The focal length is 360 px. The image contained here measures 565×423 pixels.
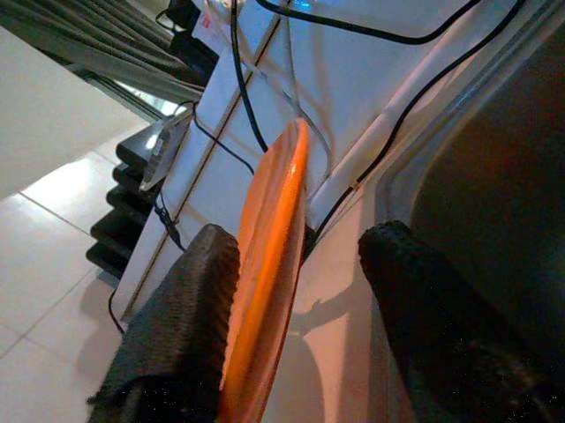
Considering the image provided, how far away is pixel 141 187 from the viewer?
0.507 metres

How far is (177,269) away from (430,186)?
291 millimetres

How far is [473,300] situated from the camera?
0.221 feet

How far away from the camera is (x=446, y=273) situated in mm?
74

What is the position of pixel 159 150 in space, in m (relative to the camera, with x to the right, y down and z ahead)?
(-0.159, -0.077, 0.470)

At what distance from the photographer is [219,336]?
0.066 m

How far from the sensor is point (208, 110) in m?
0.458

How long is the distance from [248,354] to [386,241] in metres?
0.045

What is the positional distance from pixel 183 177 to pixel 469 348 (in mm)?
505

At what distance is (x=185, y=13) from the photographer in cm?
46.5

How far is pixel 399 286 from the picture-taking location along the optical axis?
79 millimetres

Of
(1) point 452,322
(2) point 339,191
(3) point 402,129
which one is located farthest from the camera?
(2) point 339,191

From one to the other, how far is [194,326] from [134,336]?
0.011 meters

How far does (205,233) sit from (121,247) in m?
0.737

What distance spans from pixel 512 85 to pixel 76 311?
2.889 feet

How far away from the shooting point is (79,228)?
3.016 feet

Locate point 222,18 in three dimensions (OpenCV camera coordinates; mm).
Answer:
(-65, -216, 402)

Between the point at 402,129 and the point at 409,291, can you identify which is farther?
the point at 402,129

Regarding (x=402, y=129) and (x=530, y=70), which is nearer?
(x=530, y=70)

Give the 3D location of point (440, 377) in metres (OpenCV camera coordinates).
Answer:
(0.029, 0.030, 0.062)

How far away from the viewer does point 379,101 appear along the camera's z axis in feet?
1.378

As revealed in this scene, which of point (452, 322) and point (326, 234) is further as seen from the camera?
point (326, 234)

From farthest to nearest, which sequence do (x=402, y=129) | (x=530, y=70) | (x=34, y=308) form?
(x=34, y=308), (x=402, y=129), (x=530, y=70)
